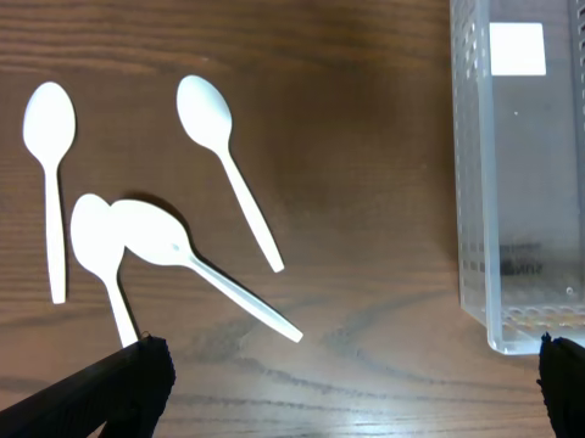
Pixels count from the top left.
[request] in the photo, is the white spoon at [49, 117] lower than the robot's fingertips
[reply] no
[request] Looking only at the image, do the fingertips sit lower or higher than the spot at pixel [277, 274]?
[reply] lower
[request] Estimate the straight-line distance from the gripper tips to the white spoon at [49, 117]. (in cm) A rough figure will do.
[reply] about 33 centimeters
